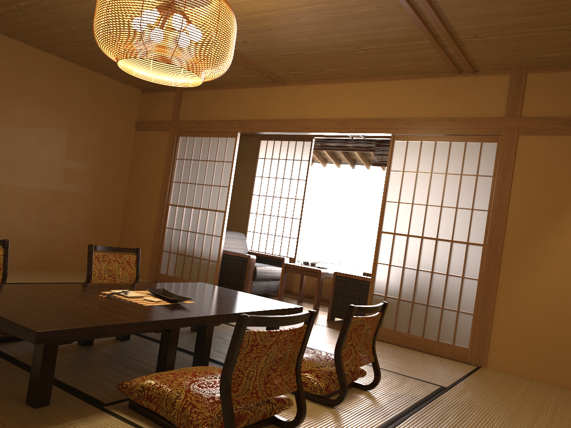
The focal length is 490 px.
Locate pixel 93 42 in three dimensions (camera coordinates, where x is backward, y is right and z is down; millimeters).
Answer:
(-5048, -1961, -1852)

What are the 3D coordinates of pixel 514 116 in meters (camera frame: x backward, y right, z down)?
(-4.10, 1.90, -0.89)

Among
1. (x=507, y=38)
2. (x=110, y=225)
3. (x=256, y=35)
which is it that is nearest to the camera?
(x=507, y=38)

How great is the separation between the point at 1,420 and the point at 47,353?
0.29 meters

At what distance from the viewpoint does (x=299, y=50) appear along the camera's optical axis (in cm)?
443

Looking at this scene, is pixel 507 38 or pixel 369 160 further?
pixel 369 160

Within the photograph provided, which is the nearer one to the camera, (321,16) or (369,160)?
(321,16)

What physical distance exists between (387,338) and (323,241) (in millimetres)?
9322

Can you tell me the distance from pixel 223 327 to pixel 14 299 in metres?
1.97

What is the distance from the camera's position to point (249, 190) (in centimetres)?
772

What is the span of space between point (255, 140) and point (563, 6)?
518cm

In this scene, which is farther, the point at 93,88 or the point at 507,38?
the point at 93,88

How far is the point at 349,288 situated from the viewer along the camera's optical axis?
5.17 metres

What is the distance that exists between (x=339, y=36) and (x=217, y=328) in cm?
259

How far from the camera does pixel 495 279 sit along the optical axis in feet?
13.4

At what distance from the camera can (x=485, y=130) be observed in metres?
4.22

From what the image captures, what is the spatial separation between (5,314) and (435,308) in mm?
5786

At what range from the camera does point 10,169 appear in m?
5.43

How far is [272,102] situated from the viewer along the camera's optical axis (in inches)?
217

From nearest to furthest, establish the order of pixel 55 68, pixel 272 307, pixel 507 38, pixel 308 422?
pixel 308 422, pixel 272 307, pixel 507 38, pixel 55 68

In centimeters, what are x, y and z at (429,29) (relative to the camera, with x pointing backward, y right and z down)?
(-363, 105, -143)

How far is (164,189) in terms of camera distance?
6.32 metres

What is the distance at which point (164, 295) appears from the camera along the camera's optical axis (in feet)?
10.2
